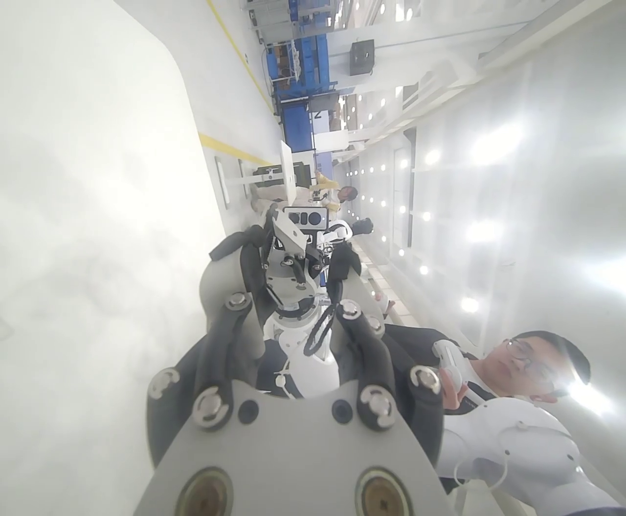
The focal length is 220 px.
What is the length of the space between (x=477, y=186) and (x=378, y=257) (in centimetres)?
311.4

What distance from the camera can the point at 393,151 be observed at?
612.1 centimetres

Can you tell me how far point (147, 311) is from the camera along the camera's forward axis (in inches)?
11.74

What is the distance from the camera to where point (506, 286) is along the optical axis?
3.671 meters

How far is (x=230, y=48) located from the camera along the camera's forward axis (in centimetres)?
286.8

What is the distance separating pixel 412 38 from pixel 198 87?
4605 millimetres

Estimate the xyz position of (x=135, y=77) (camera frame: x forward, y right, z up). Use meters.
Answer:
(0.326, -0.248, 0.268)

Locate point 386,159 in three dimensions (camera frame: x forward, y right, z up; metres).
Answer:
(6.266, 2.460, 2.805)

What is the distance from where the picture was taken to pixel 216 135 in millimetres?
2229

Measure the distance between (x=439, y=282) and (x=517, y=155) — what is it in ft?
8.814

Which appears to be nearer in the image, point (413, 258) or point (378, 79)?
point (378, 79)

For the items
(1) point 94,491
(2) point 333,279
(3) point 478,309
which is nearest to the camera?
(2) point 333,279

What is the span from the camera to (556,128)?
9.842 feet

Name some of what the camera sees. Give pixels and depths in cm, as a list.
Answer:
- table [97, 146]: 25.5 cm

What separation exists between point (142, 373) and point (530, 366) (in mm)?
1033

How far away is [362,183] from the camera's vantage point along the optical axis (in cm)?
660.2

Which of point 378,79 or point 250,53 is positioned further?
point 378,79

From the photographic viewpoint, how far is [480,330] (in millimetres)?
4114
